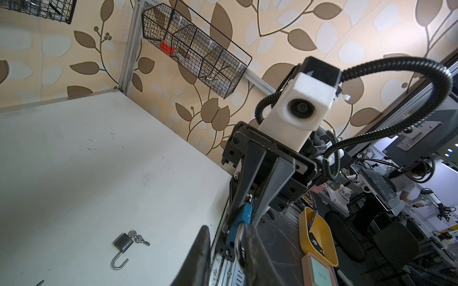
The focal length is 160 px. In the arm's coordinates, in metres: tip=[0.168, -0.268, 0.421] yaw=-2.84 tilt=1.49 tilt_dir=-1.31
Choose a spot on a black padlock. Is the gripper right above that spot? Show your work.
Black padlock: at (124, 241)
Going straight down, the gripper lands: below the picture
Gap right in the picture ≈ -0.063 m
Gap up in the picture ≈ 0.161 m
Picture right, in the arm's axes = (cos(yaw), sin(yaw)) = (cos(-2.84), sin(-2.84)) = (-0.955, -0.297)
Picture up, in the arm's axes = (-sin(yaw), cos(yaw)) = (0.297, -0.955)
Move = gap right * picture right + gap up * picture up = -0.063 * (-0.955, -0.297) + 0.161 * (0.297, -0.955) = (0.108, -0.135) m
New position = tip + move = (0.168, -0.268) + (0.108, -0.135) = (0.276, -0.403) m
Distance to move = sqrt(0.108^2 + (-0.135)^2) = 0.173 m
Lined up (within 0.02 m)? 0.173 >= 0.02, so no
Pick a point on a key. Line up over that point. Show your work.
Key: at (139, 239)
Going straight down, the gripper lands: below the picture
Gap right in the picture ≈ -0.034 m
Gap up in the picture ≈ 0.177 m
Picture right, in the arm's axes = (cos(yaw), sin(yaw)) = (cos(-2.84), sin(-2.84)) = (-0.955, -0.297)
Picture up, in the arm's axes = (-sin(yaw), cos(yaw)) = (0.297, -0.955)
Move = gap right * picture right + gap up * picture up = -0.034 * (-0.955, -0.297) + 0.177 * (0.297, -0.955) = (0.085, -0.159) m
New position = tip + move = (0.168, -0.268) + (0.085, -0.159) = (0.253, -0.427) m
Distance to move = sqrt(0.085^2 + (-0.159)^2) = 0.180 m
Already lined up (within 0.02 m)? 0.180 >= 0.02, so no
